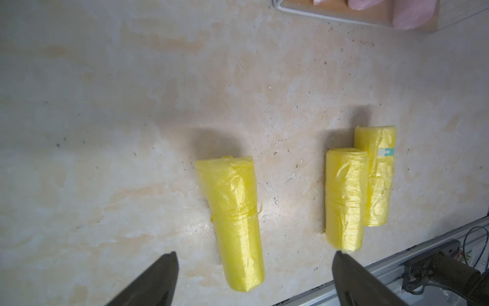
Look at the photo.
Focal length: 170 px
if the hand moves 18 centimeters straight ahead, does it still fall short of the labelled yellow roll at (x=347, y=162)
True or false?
False
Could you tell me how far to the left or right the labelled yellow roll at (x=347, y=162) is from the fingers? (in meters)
0.124 right
